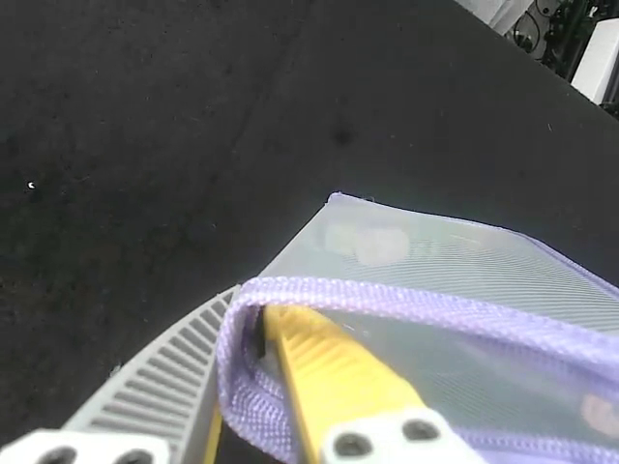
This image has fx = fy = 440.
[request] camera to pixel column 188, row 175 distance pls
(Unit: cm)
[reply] Roughly 25.7 cm
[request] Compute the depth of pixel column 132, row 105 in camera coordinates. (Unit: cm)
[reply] Roughly 25.2 cm
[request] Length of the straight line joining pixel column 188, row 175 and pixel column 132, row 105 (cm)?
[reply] Roughly 5.0 cm
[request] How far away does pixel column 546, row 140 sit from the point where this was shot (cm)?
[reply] Roughly 29.6 cm
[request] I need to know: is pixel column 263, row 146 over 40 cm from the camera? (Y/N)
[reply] N
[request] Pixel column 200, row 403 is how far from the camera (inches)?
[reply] Roughly 3.4 in
